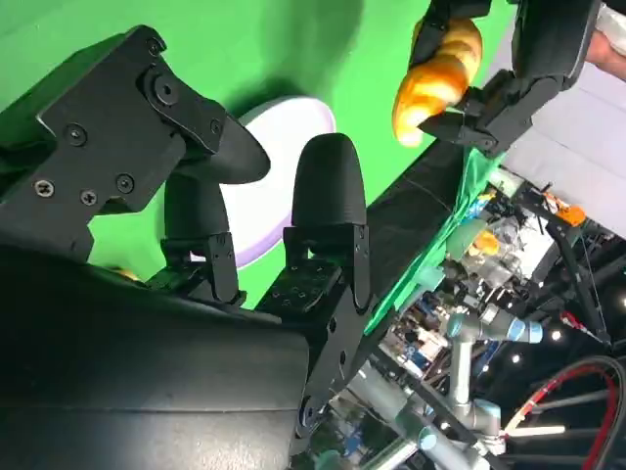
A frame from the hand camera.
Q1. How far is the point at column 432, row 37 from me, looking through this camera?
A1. 277 millimeters

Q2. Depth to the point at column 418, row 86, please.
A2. 280 millimeters

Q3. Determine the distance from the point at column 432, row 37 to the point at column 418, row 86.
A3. 37 millimeters

